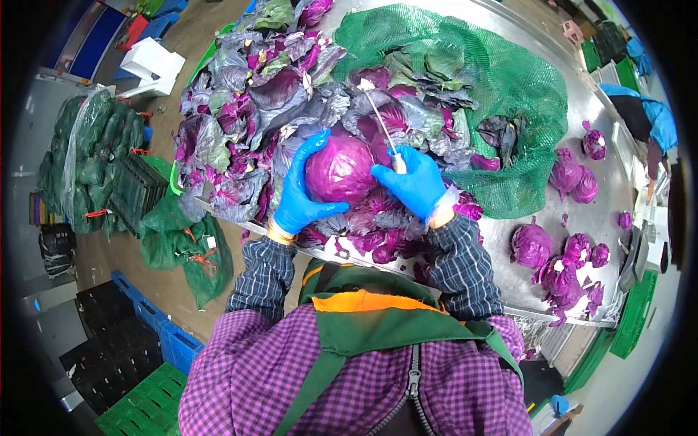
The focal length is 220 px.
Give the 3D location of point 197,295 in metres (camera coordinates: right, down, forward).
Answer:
(-0.962, 0.523, 1.145)

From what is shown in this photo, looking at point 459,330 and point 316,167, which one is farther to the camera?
point 316,167

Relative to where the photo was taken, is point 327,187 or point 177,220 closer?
point 327,187

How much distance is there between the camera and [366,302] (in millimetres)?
250

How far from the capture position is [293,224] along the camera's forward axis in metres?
0.336

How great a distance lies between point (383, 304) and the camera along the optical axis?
24.6cm

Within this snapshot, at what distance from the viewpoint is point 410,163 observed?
0.286 metres

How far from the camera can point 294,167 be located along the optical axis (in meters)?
0.316

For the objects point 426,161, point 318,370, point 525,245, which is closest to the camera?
point 318,370

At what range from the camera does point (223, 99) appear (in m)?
0.489

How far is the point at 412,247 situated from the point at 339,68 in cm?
47.0

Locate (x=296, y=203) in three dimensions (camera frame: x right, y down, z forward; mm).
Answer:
(-73, -18, 327)

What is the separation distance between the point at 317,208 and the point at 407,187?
131mm

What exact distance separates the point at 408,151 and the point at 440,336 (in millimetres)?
239

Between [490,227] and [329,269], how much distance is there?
426mm

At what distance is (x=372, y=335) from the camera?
198mm

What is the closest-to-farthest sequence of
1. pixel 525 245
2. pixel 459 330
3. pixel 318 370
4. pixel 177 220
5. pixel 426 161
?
pixel 318 370, pixel 459 330, pixel 426 161, pixel 525 245, pixel 177 220

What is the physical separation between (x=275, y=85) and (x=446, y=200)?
46.6 cm

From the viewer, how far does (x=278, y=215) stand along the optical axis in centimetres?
34.2

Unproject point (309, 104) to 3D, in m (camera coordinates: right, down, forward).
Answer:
(-0.089, -0.268, 0.490)

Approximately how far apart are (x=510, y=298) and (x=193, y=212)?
1.137 m

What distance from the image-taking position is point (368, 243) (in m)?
0.522

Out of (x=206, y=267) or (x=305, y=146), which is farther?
(x=206, y=267)
